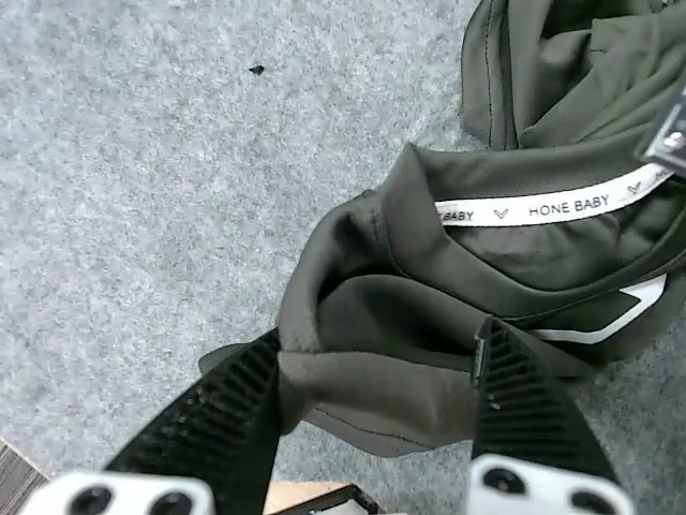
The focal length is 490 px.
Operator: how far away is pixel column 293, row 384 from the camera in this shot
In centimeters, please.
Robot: About 11.1 centimeters.
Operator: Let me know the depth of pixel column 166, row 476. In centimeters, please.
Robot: About 7.9 centimeters.
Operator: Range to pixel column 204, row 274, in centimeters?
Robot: About 22.6 centimeters.
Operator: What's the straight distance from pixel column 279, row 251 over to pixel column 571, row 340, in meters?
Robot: About 0.124 meters.
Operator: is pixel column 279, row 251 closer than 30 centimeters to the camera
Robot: Yes.
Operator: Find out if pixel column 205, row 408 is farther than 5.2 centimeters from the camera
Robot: Yes.
